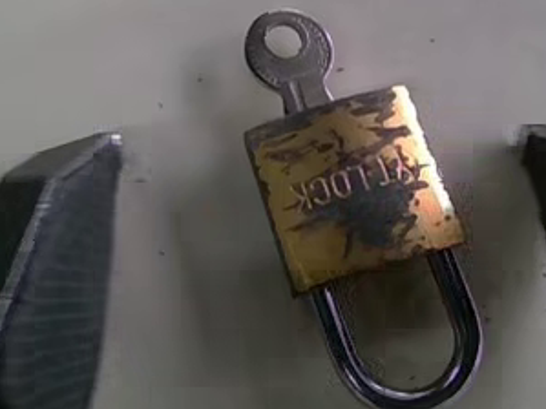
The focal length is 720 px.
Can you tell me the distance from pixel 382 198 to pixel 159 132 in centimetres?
3.6

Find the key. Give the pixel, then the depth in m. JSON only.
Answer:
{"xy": [287, 44], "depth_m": 0.106}

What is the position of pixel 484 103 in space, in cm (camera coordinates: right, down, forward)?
(3.2, -1.5, 10.8)

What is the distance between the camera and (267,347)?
0.101 meters

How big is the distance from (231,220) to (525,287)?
0.138ft

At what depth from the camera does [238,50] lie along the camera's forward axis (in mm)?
109

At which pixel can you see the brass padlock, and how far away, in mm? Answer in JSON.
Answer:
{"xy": [351, 188], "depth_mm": 91}

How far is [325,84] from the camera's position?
10.8cm

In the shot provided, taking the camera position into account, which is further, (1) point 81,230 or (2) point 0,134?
(2) point 0,134

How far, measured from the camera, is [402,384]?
99mm

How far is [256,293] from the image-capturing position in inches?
4.04

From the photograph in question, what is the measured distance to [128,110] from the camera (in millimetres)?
108

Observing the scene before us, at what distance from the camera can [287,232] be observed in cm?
9.0

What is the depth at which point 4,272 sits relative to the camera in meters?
0.067

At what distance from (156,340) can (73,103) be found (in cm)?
3.7

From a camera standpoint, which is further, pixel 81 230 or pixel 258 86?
pixel 258 86

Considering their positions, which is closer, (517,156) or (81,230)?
(81,230)

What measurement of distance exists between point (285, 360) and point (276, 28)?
0.157ft

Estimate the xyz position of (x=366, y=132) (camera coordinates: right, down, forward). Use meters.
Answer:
(0.012, -0.009, 0.092)
